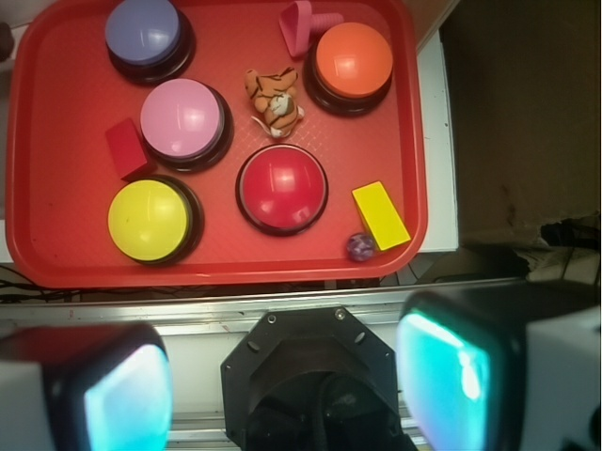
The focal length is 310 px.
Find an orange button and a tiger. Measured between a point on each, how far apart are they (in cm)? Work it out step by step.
Orange button: at (353, 61), depth ≈ 27.3 cm
Tiger: at (274, 98), depth ≈ 27.5 cm
Gap in the image plane ≈ 7.9 cm
Depth gap = 27.5 − 27.3 = 0.2 cm
Total distance = √(gap in the image plane² + depth gap²) = √(7.9² + 0.2²) = 7.9 cm
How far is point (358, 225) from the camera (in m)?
0.30
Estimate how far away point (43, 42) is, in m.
0.30
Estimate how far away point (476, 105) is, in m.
0.32
